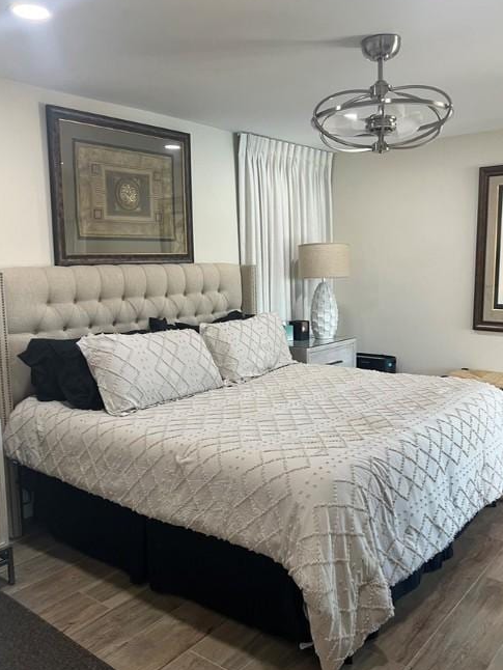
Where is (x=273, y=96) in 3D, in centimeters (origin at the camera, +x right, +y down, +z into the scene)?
(13, -144, 350)

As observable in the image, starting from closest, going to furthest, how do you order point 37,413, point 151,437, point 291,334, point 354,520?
1. point 354,520
2. point 151,437
3. point 37,413
4. point 291,334

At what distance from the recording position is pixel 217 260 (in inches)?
172

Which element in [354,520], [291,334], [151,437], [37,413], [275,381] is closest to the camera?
[354,520]

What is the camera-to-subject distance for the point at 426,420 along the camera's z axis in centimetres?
252

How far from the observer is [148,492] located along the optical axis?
2.36 meters

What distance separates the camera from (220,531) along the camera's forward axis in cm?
212

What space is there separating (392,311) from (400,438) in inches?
120

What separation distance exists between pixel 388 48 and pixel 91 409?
219 centimetres

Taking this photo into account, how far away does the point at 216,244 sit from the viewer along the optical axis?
4.36 meters

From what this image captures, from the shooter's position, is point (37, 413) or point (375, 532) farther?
point (37, 413)

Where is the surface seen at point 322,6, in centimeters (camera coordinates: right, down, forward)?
(27, -127, 224)

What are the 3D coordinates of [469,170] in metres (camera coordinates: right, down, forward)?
(1.75, -1.32, 4.62)

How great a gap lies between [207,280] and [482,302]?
224 cm

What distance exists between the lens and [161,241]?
390 centimetres

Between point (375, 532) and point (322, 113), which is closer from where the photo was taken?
point (375, 532)

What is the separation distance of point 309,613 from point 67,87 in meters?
2.90

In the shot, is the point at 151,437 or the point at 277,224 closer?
the point at 151,437

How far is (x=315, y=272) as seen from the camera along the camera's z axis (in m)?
4.74

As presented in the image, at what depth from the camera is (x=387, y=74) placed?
3107 millimetres

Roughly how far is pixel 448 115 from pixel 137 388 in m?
1.87

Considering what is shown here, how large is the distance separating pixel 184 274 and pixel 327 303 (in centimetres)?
141

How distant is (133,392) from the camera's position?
2830 millimetres
